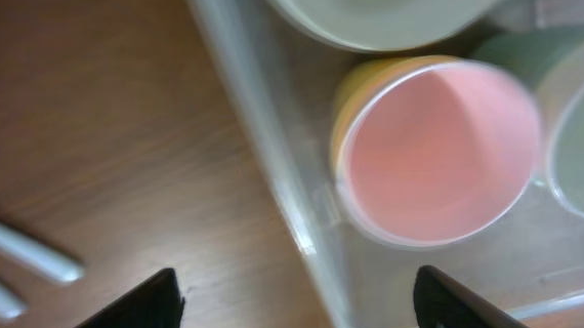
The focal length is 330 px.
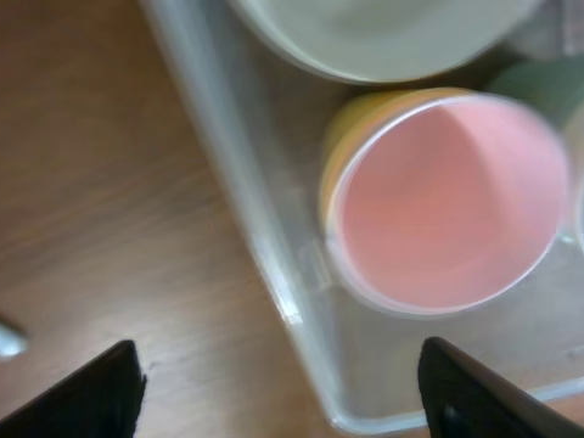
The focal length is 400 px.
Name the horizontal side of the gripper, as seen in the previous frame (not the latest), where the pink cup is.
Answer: Right.
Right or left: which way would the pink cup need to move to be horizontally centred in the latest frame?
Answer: Left.
